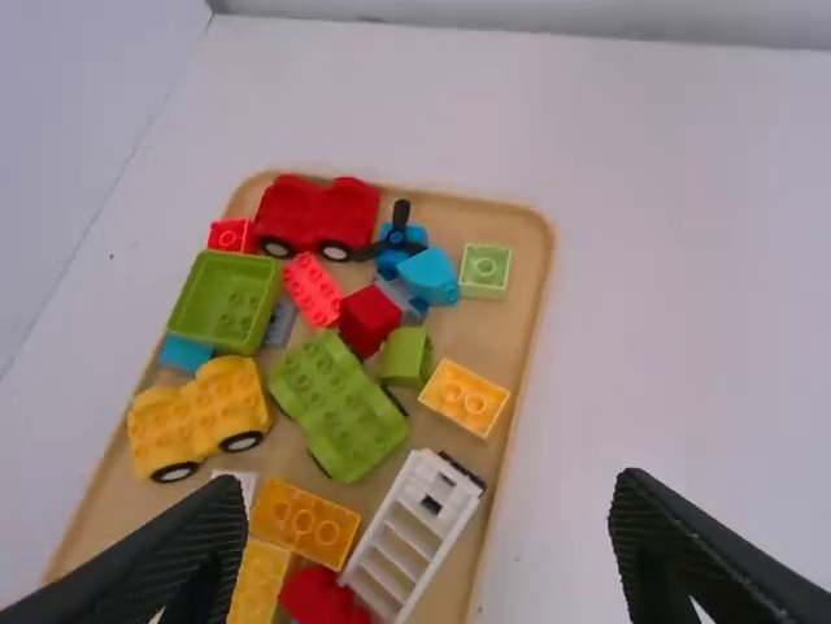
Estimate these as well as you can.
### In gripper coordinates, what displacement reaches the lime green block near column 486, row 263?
It's 4.1 cm to the right, 4.8 cm down and 26.1 cm forward.

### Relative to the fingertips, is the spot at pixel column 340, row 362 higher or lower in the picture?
In the picture, the spot at pixel column 340, row 362 appears higher than the fingertips.

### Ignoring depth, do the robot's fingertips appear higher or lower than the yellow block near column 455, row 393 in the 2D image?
In the 2D image, the robot's fingertips appear lower than the yellow block near column 455, row 393.

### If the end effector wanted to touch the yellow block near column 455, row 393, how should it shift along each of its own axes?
In the gripper's own frame, the offset from the fingertips to the yellow block near column 455, row 393 is 1.7 cm to the right, 10.8 cm down and 19.2 cm forward.

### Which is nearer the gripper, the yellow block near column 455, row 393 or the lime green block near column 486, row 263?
My pick is the yellow block.

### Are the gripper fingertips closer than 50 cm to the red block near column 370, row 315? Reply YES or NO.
YES

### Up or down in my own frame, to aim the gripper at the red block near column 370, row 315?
In the gripper's frame, the vertical direction toward the red block near column 370, row 315 is down.

